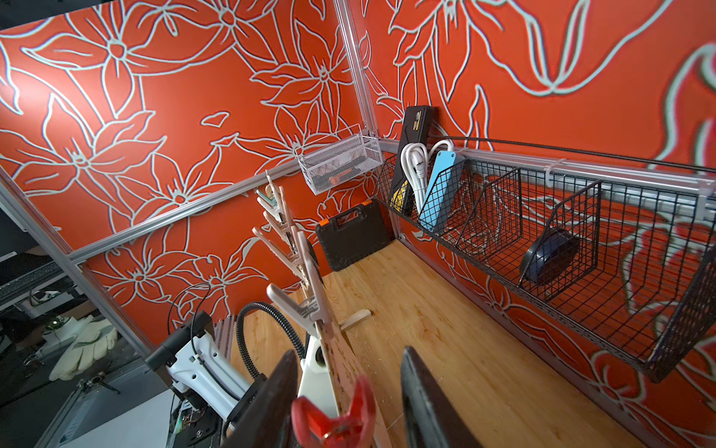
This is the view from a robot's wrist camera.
Estimate the distance between the camera and the point at <97, 219>. Use a full sentence.

The point at <97, 219> has a depth from the camera of 0.751 m.

Measure how much further back the black tool case located at <352, 240> is relative to the point at <88, 70>. Use a full sentence.

The black tool case located at <352, 240> is farther from the camera than the point at <88, 70> by 0.352 m.

Looking at this photo, what's the depth of the point at <609, 357>? Use a full sentence.

Seen from the camera, the point at <609, 357> lies at a depth of 0.431 m.

